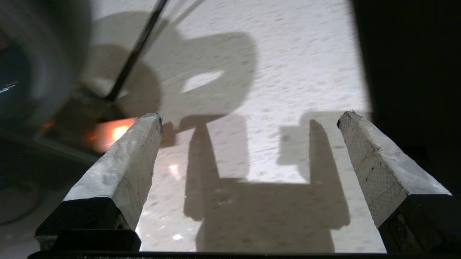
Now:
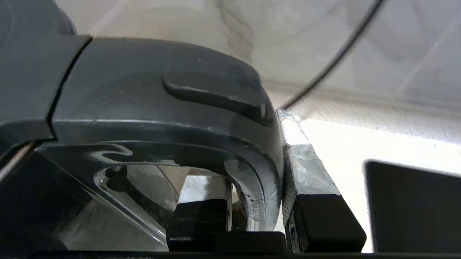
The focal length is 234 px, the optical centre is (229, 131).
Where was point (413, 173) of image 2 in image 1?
out of view
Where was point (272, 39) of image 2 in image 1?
out of view
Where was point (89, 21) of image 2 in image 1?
out of view
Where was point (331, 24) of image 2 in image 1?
out of view
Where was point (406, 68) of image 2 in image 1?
out of view
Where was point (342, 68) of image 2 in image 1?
out of view
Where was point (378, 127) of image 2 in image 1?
out of view
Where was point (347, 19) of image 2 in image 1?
out of view
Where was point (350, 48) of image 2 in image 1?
out of view
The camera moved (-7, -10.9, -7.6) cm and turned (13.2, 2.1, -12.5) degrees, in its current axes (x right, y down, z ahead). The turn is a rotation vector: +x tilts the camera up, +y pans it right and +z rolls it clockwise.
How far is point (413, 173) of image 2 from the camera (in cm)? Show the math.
Same point in image 1: out of view, so can't triangulate
Depth: about 32.1 cm
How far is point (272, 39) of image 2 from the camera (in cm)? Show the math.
Same point in image 1: out of view, so can't triangulate
Depth: about 26.7 cm
